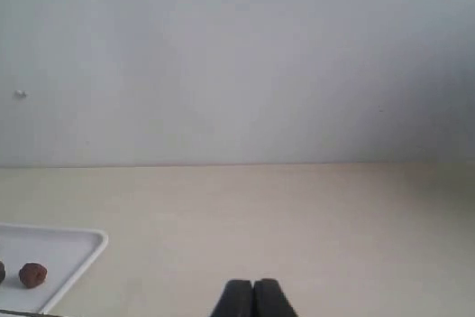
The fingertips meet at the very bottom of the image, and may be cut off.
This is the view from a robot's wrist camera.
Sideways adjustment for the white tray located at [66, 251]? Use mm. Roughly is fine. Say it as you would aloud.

left by two hundred six millimetres

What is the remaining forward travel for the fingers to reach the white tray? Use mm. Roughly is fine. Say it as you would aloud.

three hundred fifty-six millimetres

